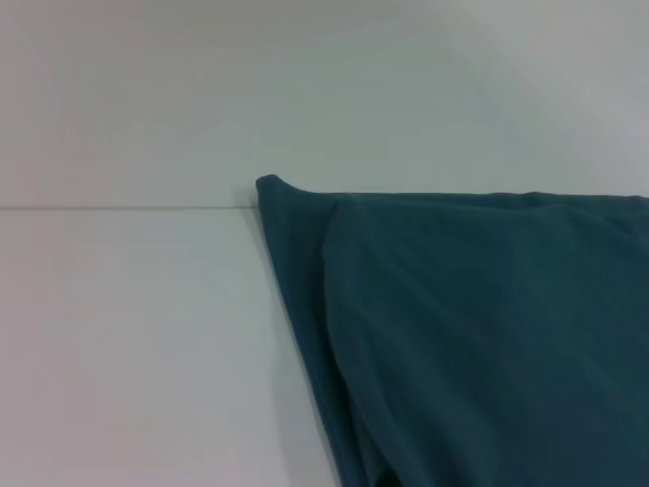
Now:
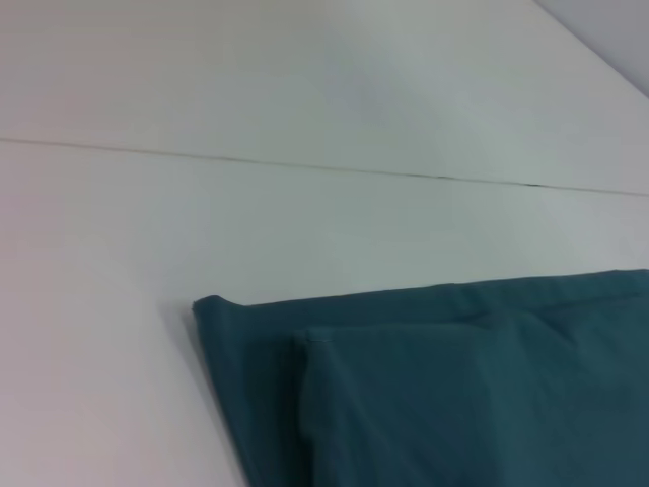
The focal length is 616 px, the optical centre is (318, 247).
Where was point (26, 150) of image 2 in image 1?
[169, 217]
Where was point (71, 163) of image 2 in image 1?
[211, 226]
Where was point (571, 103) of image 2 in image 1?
out of view
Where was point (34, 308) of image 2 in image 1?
[178, 383]
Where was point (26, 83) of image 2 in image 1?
[169, 151]
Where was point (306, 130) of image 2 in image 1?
[450, 167]
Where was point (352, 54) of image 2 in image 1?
[494, 82]
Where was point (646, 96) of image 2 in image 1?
out of view
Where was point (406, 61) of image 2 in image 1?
[556, 81]
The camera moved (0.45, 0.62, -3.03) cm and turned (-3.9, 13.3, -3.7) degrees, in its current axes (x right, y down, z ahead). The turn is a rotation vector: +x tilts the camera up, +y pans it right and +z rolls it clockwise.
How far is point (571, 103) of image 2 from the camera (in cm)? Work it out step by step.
Match in image 1: out of view, so can't triangulate
Depth: about 75.6 cm
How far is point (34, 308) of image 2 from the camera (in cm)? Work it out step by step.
Match in image 1: (178, 383)
Lens distortion: small
Corrected for the turn = (178, 383) rotated by (3.9, -13.3, 3.7) degrees = (11, 334)
Disparity in y = 334 - 308 = 26 px
Pixels from centre = 334 - 247 = 87 px
Depth = (focal length * move down - pixels from centre * move ahead) / disparity = (616 * 0.62 - 87 * (-3.03)) / 26 = (381.92 - (-263.61)) / 26 = 645.53 / 26 = 24.8 cm
